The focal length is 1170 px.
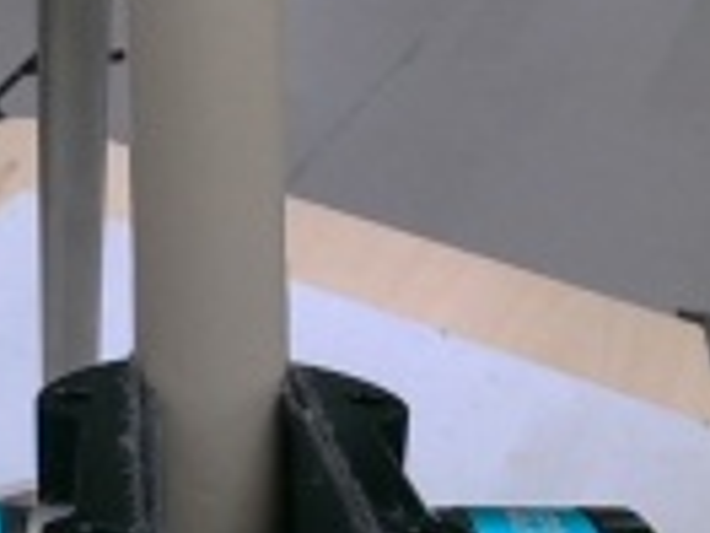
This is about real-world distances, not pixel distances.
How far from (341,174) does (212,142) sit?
1965mm

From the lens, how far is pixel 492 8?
2693 mm

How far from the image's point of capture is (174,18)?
96mm

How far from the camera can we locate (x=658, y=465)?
1.843ft

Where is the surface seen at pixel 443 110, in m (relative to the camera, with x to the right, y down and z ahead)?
(0.149, -0.282, 2.293)

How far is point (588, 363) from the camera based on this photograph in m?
0.640

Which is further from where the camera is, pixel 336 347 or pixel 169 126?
pixel 336 347

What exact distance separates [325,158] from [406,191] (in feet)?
0.510

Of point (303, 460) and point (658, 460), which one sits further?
point (658, 460)

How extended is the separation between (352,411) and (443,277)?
0.590 m

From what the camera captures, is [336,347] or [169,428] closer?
[169,428]

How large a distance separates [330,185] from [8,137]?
1295mm

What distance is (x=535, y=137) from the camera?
7.383 ft

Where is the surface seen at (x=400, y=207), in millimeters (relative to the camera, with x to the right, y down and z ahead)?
(64, -93, 2001)

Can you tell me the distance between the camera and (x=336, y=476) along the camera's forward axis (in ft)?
0.286

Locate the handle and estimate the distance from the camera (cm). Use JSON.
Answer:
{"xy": [207, 169], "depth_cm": 9.7}

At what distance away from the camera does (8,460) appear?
1.603ft

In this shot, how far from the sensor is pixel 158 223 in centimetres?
9.8
